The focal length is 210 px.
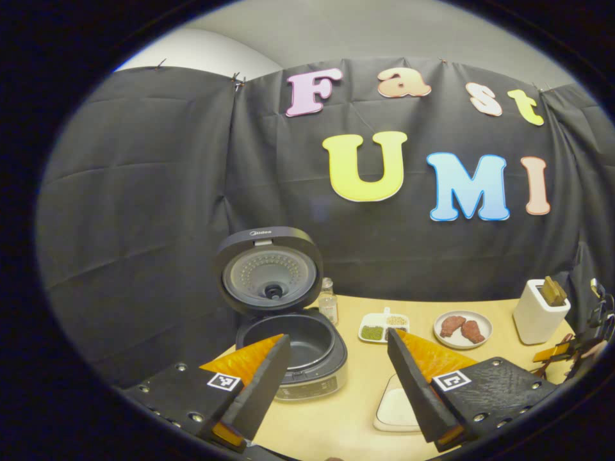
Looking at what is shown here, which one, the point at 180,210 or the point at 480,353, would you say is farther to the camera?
the point at 180,210

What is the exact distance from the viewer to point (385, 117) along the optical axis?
70.2 centimetres

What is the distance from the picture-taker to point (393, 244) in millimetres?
776

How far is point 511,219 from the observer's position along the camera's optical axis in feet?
1.76

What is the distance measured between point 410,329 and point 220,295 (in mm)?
890

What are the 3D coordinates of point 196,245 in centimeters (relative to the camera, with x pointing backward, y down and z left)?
(-87.5, 7.6, 53.6)

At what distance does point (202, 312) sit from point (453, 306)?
1139 millimetres

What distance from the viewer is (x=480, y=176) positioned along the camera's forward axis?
1.901 ft

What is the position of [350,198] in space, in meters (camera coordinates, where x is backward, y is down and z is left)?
(-0.820, -0.153, -0.173)

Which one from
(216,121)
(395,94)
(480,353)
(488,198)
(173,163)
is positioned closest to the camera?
(480,353)

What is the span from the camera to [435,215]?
691mm

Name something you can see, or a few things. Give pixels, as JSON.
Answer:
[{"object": "rice cooker", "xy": [307, 358]}]

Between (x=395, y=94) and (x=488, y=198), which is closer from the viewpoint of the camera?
(x=488, y=198)

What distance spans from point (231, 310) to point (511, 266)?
1423 millimetres

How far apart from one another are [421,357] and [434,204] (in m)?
0.77

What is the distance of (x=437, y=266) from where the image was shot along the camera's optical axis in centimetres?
71.2

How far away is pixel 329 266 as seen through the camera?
0.90m

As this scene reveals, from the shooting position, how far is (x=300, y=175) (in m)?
0.89
